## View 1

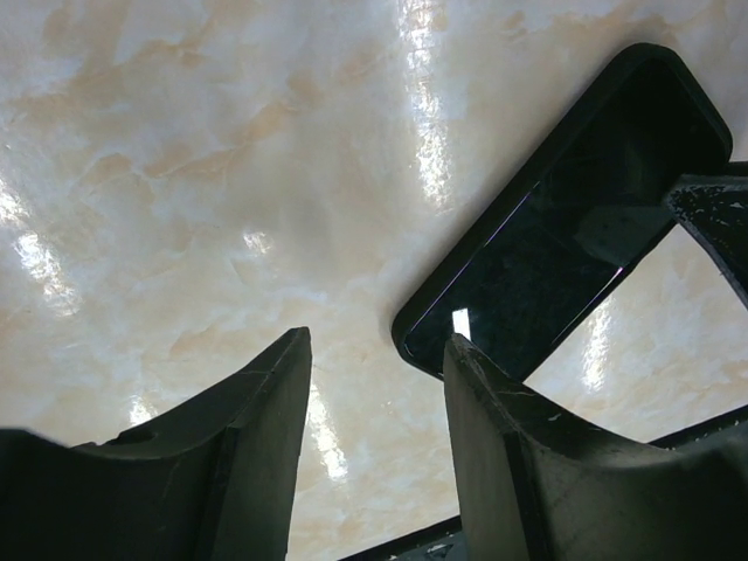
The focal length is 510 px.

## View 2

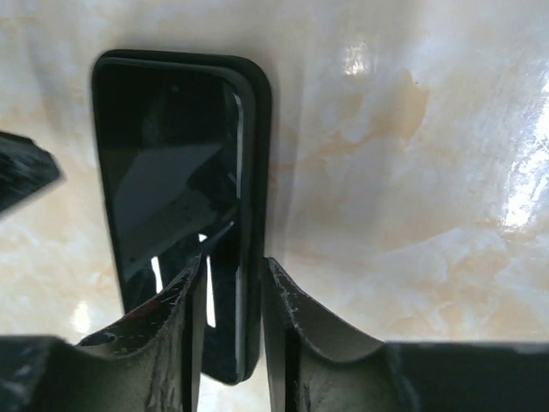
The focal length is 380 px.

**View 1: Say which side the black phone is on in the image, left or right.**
Right.

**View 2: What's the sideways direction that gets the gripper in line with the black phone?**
Left.

